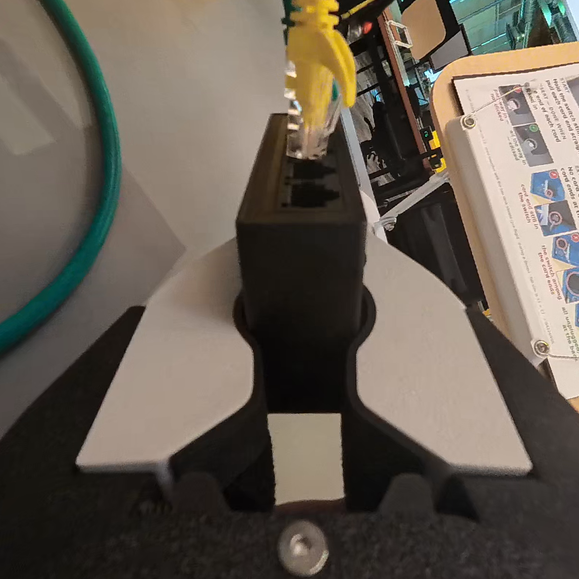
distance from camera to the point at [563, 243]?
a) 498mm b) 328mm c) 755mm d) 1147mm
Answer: b)
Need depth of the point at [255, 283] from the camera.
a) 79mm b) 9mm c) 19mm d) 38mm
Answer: a)
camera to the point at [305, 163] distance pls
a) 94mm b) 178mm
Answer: a)
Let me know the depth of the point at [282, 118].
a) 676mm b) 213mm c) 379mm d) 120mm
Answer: d)
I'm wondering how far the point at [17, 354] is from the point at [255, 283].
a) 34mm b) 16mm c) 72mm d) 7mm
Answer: c)
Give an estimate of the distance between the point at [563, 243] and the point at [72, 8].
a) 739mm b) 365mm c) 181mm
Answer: b)
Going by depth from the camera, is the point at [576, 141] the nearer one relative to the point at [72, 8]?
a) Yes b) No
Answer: b)
